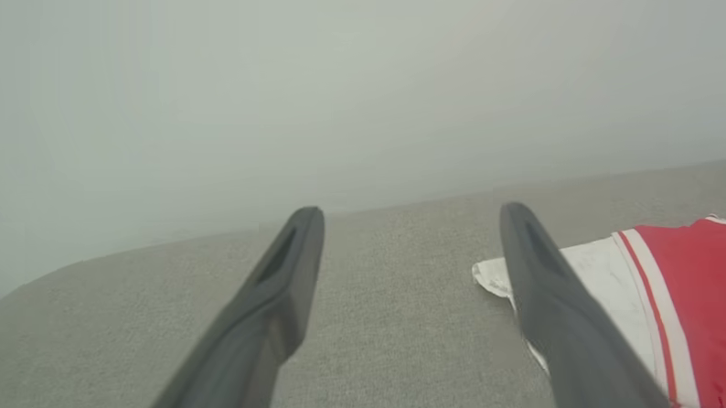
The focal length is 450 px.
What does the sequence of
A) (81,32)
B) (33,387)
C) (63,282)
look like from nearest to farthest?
(33,387)
(63,282)
(81,32)

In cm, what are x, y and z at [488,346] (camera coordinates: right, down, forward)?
(7.6, 8.7, 26.7)

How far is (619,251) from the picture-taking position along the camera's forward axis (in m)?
0.310

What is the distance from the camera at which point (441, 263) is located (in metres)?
0.350

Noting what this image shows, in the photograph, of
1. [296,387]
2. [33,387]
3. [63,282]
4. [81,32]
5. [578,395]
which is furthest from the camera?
[81,32]

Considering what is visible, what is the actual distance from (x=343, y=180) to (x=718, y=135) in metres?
0.568

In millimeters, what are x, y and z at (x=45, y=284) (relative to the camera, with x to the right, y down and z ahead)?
(-292, 75, 458)

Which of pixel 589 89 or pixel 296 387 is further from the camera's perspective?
pixel 589 89

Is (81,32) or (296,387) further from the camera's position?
(81,32)

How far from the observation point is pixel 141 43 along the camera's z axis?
553 mm

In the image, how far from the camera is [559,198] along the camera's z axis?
0.420m

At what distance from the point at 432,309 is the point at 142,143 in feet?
1.536

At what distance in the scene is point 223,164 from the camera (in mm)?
620

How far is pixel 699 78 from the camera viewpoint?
0.562m

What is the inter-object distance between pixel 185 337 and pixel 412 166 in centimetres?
37.3

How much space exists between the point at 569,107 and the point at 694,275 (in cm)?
37.0

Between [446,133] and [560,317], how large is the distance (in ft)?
1.790

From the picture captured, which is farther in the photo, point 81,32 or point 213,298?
point 81,32

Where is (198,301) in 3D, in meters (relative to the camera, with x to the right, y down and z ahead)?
(-0.124, 0.075, 0.370)

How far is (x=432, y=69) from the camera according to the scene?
562mm

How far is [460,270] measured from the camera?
1.110ft

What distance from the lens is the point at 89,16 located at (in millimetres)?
540

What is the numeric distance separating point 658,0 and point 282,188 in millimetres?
560
